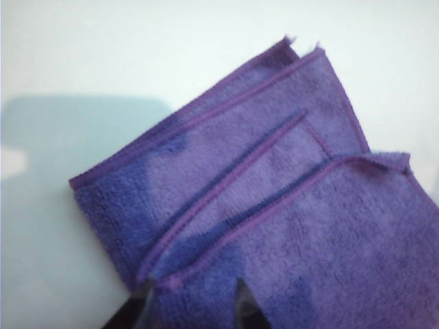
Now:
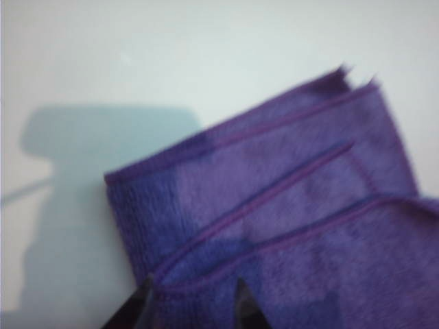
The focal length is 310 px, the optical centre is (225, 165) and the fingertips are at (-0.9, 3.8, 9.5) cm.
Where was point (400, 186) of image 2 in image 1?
[351, 147]
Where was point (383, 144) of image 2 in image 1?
[332, 109]
